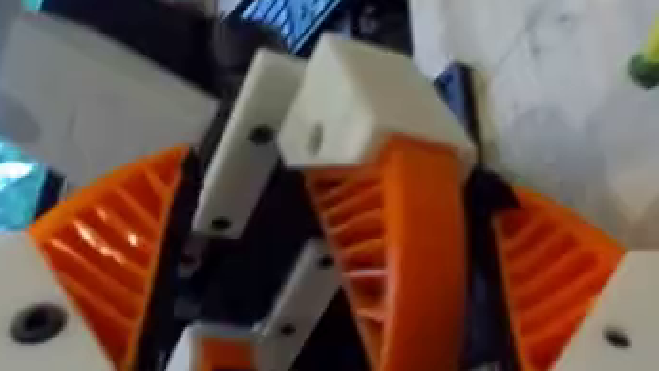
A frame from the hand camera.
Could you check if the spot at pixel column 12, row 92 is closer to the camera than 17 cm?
no
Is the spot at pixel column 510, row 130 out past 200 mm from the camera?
yes
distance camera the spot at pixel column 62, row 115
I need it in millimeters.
About 258 mm from the camera.
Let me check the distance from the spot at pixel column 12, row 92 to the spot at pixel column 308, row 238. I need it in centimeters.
My estimate is 12.3 cm.
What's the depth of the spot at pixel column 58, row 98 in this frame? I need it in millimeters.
Approximately 256 mm.
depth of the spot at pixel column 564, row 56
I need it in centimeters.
Estimated at 37.9 cm.
